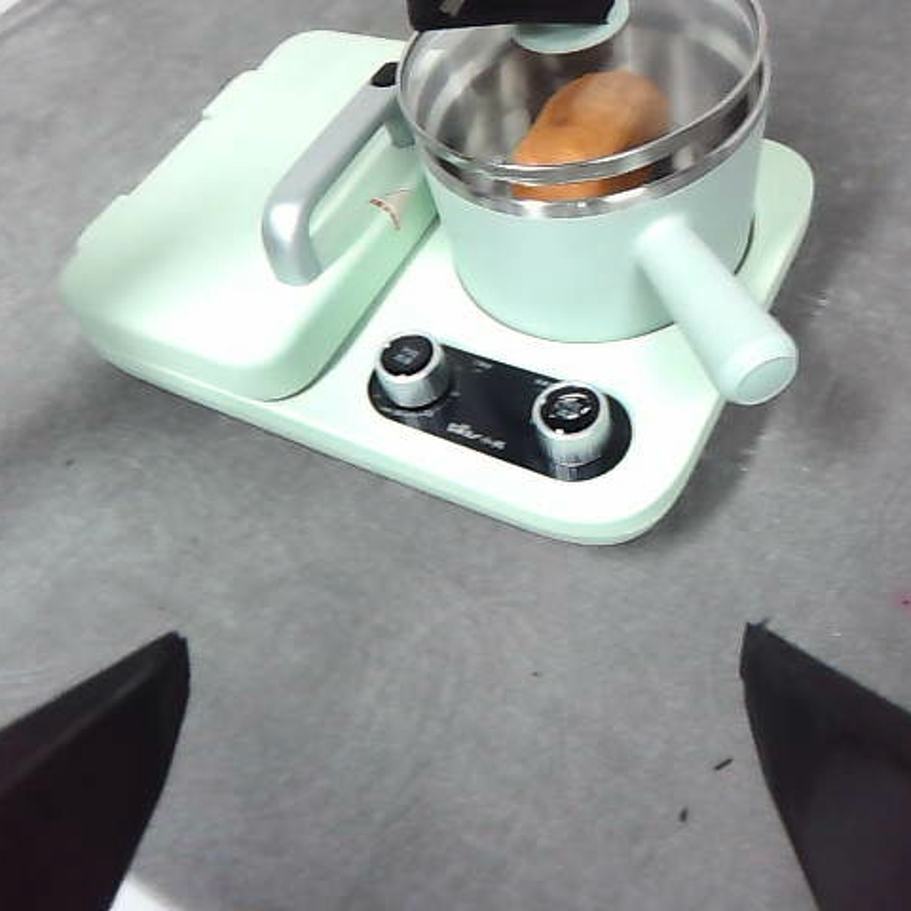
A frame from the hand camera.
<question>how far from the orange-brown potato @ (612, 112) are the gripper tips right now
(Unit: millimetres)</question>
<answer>316 millimetres.</answer>
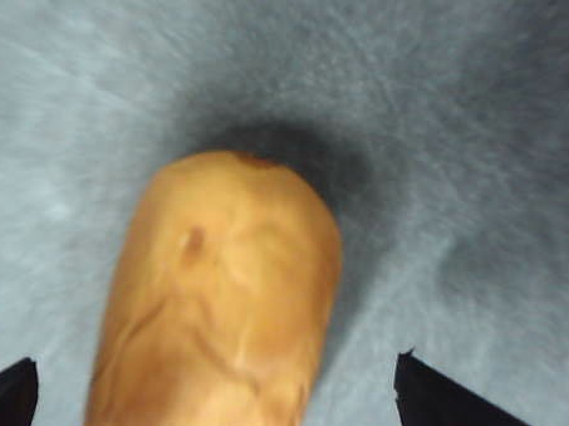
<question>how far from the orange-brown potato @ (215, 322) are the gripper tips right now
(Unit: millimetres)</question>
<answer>20 millimetres.</answer>
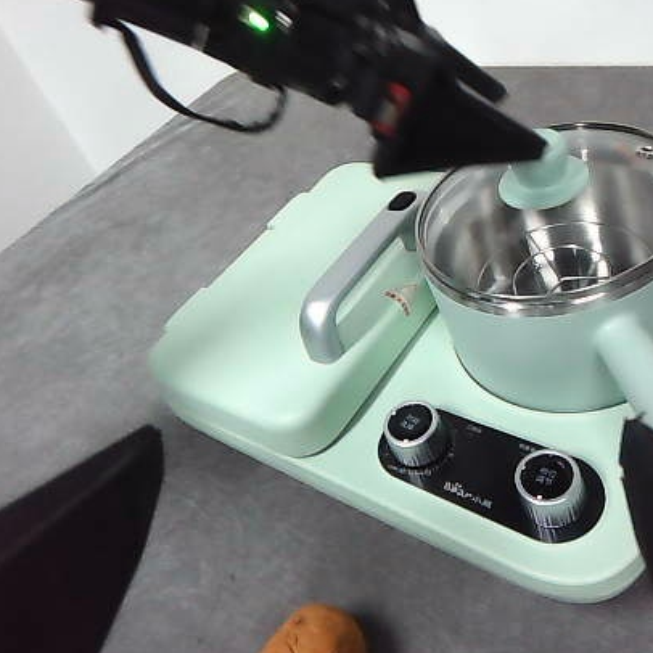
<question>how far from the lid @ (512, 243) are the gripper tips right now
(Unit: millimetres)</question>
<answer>328 millimetres.</answer>
